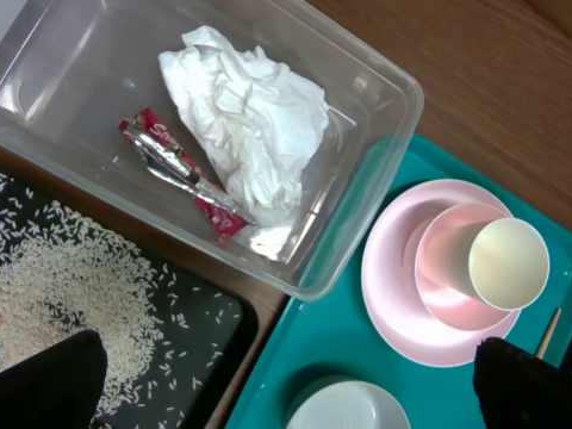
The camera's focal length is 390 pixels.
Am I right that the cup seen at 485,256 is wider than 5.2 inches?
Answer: no
